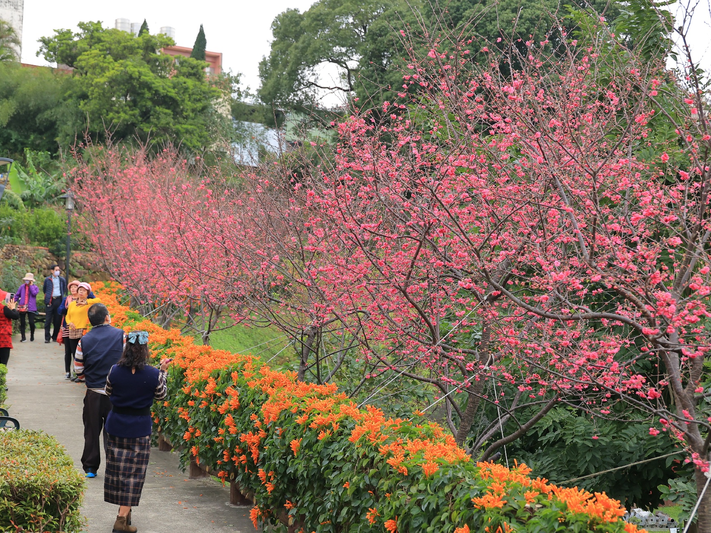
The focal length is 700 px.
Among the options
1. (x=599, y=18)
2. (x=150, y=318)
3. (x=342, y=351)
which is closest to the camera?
(x=599, y=18)

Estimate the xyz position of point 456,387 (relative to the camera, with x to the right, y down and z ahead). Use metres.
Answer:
(0.83, 0.99, 5.70)

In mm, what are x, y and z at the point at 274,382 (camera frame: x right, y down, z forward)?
(-706, 1015, 6137)

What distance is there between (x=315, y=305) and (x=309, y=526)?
1.99m

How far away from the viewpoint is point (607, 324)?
230 inches

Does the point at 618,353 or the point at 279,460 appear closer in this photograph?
the point at 279,460

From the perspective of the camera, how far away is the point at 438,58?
5.58 metres

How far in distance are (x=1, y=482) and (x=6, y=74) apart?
1423 inches

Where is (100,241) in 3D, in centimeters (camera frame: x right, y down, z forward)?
(-623, -61, 1721)

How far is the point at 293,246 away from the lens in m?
7.57

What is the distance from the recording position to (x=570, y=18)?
26.7ft

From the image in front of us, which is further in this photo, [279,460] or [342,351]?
[342,351]

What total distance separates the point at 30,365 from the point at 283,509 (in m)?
10.1

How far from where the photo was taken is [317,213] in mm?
7154

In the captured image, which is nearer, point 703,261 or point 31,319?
point 703,261

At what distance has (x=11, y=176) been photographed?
28220mm

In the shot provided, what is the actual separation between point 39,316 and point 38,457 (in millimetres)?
17433

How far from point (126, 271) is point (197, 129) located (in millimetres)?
20761

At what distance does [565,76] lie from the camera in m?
5.67

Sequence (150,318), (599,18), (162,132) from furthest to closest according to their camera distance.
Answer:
(162,132)
(150,318)
(599,18)

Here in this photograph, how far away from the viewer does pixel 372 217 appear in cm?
688

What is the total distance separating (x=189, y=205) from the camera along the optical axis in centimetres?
1120

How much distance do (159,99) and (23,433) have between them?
30.2 meters
